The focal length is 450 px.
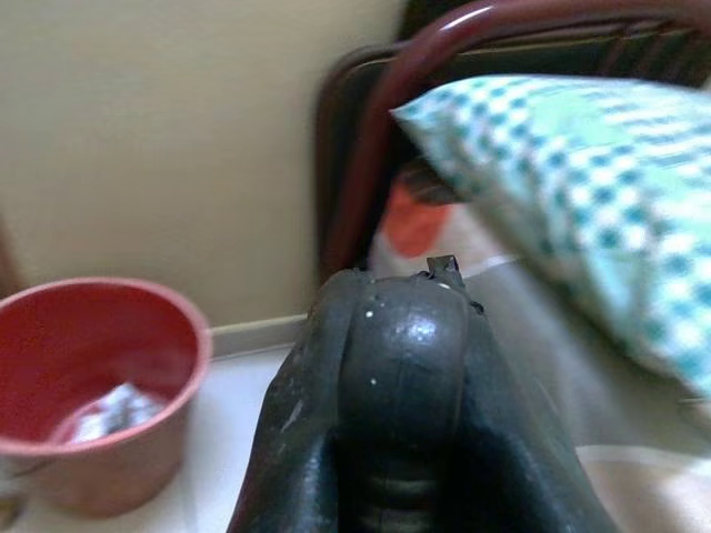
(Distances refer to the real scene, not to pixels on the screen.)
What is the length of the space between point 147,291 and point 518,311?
527 millimetres

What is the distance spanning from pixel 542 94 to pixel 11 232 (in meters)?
0.686

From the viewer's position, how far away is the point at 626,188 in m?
0.367

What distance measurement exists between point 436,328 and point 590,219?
353 mm

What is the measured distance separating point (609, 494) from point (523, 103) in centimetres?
35.2

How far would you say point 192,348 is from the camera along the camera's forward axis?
663 millimetres

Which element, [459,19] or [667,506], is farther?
[459,19]

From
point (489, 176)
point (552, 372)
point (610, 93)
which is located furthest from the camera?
point (610, 93)

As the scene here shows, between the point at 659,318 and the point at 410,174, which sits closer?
the point at 659,318

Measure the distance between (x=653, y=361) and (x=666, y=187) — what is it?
148 millimetres

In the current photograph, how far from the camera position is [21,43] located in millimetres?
475

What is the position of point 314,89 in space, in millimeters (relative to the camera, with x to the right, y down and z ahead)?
(-60, -234, 613)

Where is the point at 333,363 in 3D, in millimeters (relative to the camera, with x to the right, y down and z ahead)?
(-4, 14, 64)

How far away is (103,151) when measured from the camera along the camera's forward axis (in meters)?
0.575

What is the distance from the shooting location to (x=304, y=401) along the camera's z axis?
62mm

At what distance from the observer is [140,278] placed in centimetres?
72.6

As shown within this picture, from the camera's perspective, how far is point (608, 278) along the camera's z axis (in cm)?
34.4

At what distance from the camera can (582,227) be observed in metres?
0.365

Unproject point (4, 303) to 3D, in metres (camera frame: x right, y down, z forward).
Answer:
(-0.466, 0.056, 0.589)

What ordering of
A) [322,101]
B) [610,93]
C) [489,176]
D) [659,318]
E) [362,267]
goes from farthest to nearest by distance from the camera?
[362,267] → [322,101] → [610,93] → [489,176] → [659,318]

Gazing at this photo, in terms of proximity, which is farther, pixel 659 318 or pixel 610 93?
pixel 610 93

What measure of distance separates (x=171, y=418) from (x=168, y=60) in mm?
447

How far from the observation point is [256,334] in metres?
0.878
